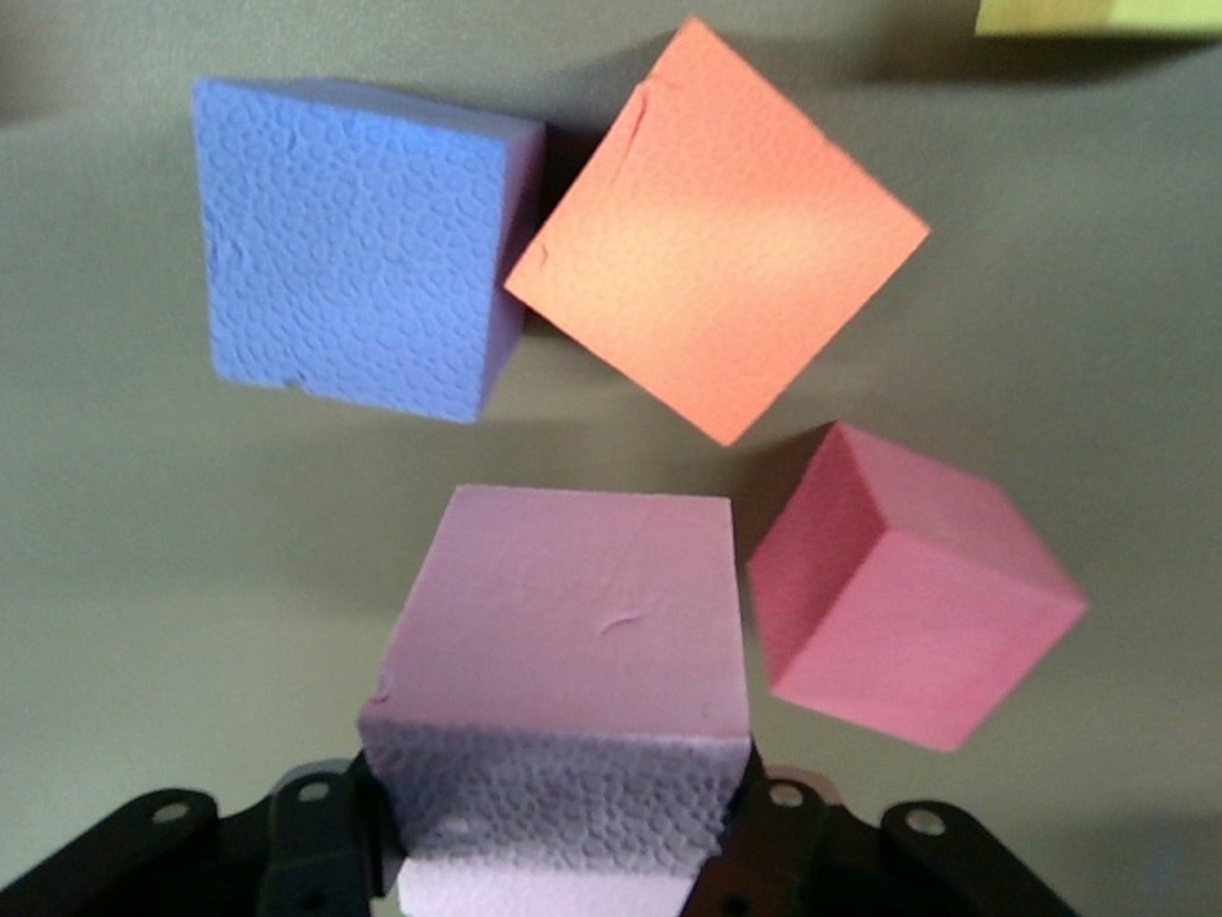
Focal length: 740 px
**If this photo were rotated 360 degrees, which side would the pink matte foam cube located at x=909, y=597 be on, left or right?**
Right

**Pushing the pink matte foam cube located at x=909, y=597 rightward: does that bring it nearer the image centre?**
No

